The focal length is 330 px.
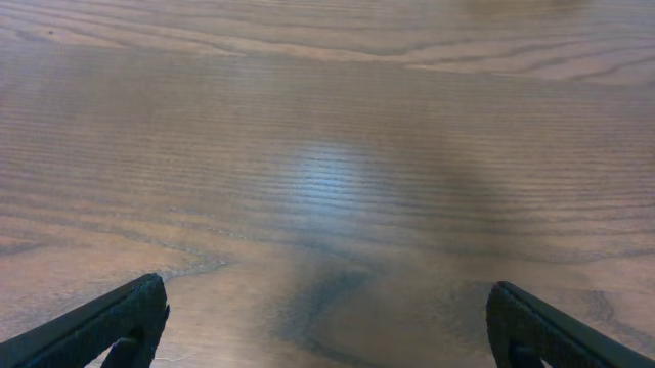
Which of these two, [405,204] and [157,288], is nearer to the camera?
[157,288]

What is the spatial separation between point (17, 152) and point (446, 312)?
298 millimetres

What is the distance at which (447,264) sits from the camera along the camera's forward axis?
0.640 feet

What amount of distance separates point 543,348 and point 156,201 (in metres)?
0.210

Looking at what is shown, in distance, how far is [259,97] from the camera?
26.0 cm

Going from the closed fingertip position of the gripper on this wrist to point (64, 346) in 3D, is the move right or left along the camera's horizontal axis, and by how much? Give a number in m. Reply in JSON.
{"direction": "left", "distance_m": 0.048}

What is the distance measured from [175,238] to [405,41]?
0.252 metres

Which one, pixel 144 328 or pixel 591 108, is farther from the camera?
pixel 591 108

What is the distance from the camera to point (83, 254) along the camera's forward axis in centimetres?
19.3

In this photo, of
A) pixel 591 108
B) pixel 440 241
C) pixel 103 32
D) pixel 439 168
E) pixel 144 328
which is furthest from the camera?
pixel 103 32

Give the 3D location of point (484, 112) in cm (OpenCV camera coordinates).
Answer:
(12.5, -5.4, 25.8)

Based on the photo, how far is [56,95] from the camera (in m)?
0.255

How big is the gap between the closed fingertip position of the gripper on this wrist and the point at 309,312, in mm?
92

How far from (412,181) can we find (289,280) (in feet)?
0.341

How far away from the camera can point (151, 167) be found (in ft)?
0.735

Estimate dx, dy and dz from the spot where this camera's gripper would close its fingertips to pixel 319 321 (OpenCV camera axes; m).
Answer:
(-0.002, 0.040, 0.083)

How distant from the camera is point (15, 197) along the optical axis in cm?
21.0

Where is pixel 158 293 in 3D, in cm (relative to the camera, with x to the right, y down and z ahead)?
(-4.7, 3.1, 9.3)

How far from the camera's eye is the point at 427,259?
197mm

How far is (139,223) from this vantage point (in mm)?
203

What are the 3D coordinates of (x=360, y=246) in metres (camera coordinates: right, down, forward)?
(0.022, 0.039, 0.199)

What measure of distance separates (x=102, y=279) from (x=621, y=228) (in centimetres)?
31.7

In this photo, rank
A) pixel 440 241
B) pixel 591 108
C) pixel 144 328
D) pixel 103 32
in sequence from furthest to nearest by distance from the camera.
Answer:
pixel 103 32 → pixel 591 108 → pixel 440 241 → pixel 144 328

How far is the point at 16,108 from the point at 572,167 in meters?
0.411

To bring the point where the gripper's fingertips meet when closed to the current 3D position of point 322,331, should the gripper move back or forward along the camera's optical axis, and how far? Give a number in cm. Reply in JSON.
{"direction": "forward", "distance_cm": 8.0}

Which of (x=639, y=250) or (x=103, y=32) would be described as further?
(x=103, y=32)

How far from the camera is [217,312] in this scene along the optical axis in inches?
7.02
